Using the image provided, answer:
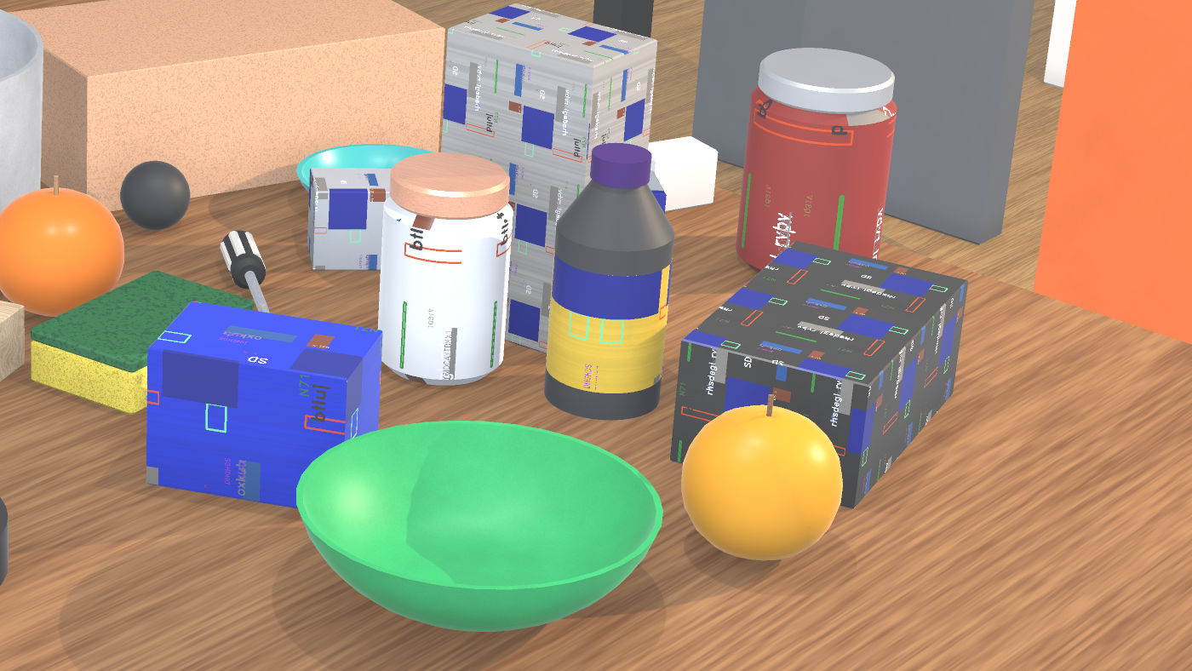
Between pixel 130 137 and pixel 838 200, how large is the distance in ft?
1.34

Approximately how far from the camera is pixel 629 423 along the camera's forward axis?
4.615 feet

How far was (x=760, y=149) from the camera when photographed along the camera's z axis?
1.57 m

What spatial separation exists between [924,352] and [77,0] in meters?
0.84

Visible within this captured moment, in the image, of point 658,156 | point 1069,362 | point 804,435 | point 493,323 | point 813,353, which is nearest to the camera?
point 804,435

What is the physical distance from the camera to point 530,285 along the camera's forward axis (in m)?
1.47

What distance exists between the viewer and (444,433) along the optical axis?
128.7 centimetres

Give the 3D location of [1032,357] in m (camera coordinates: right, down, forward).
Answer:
(0.240, 0.012, 1.523)

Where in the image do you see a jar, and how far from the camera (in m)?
(444, 268), 1.399 m

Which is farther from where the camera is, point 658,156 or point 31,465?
point 658,156

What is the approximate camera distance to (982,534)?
1.32 meters

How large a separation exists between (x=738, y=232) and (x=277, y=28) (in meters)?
0.31

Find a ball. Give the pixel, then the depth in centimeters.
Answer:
(155, 195), 157.3 centimeters

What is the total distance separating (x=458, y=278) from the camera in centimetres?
140.3

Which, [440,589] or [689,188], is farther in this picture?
[689,188]

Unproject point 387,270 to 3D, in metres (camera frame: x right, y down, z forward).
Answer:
(-0.106, -0.033, 1.418)

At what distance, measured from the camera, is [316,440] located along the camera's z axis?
1278 mm

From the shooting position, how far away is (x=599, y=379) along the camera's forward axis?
139.9cm

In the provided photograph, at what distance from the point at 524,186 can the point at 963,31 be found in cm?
213.1
